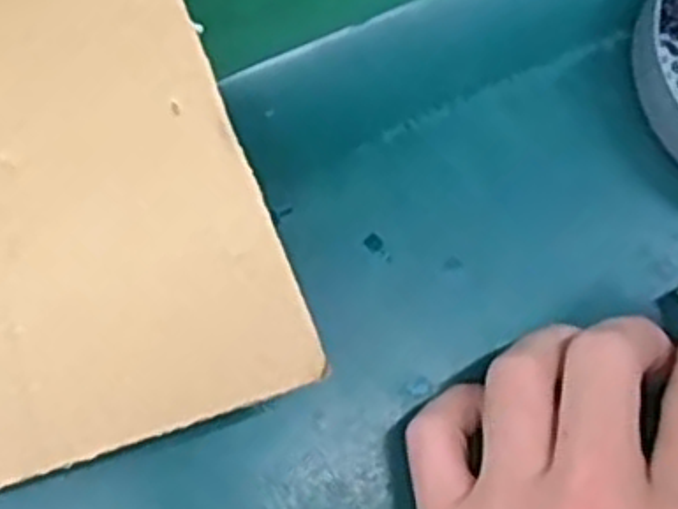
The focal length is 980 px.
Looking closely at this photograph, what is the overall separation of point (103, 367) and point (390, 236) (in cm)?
12.1

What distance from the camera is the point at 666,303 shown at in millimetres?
352

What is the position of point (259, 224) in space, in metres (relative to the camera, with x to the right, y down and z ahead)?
(-0.023, -0.009, 0.287)

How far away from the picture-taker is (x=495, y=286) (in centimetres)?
34.9

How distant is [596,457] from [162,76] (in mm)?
166

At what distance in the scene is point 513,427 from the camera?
0.964ft

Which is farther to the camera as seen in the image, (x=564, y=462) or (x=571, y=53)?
(x=571, y=53)

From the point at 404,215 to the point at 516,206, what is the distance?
0.041 metres

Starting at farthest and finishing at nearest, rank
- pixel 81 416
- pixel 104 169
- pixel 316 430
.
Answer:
pixel 316 430, pixel 104 169, pixel 81 416

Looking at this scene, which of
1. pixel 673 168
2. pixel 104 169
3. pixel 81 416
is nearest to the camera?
pixel 81 416

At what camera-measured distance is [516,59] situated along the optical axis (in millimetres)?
374

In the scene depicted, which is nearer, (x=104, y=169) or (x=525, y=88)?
(x=104, y=169)

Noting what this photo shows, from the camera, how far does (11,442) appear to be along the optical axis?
0.829 ft

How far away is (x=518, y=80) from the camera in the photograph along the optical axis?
0.373m

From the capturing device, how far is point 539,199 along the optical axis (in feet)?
1.185

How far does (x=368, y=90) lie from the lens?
0.358m

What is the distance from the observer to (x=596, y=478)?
0.911ft

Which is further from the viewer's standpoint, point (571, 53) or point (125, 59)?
point (571, 53)

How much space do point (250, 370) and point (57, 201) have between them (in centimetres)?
7.6

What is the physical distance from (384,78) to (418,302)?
0.083 meters

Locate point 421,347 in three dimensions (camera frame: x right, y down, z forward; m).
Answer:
(0.027, 0.031, 0.338)

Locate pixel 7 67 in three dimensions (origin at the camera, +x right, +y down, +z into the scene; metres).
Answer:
(-0.103, -0.058, 0.292)

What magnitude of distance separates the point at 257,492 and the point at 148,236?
0.300 feet
